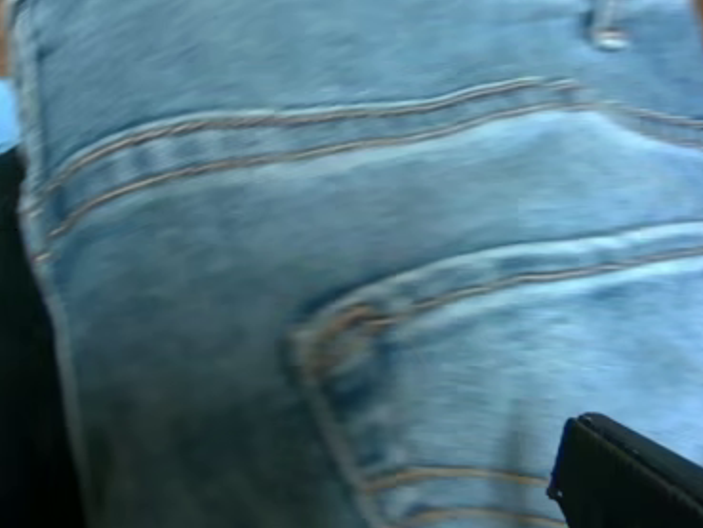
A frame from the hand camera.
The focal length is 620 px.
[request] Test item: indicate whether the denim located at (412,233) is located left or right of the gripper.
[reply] Right.
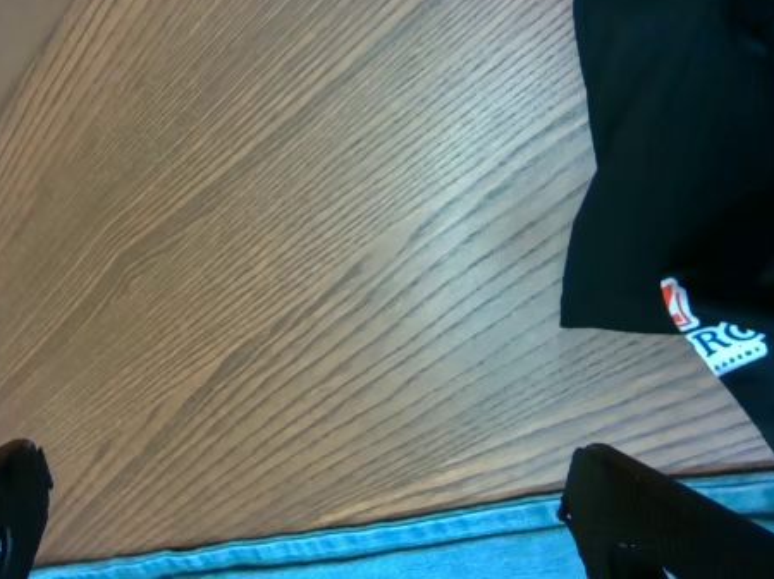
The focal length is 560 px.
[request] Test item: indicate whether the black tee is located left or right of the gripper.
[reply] Right.
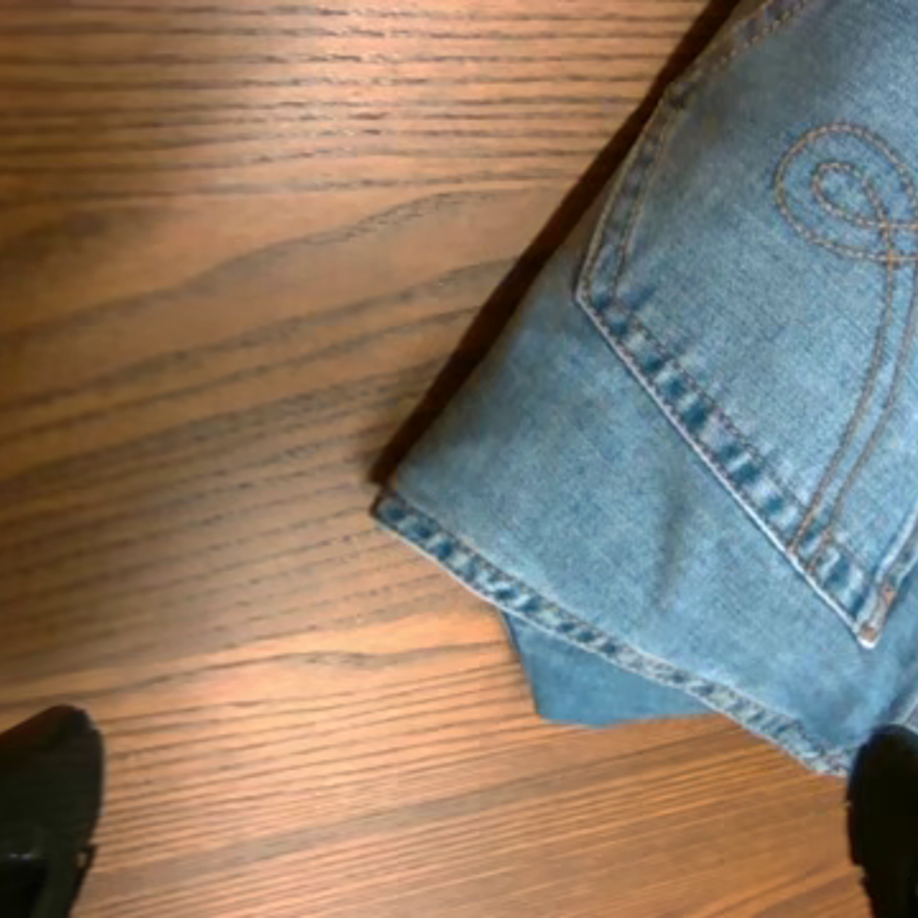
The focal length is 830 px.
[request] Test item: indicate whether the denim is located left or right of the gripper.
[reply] Right.
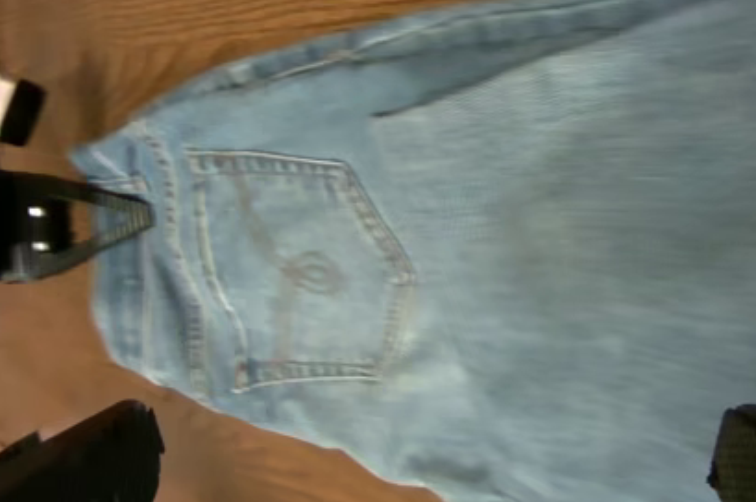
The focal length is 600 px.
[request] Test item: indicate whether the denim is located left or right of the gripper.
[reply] Right.
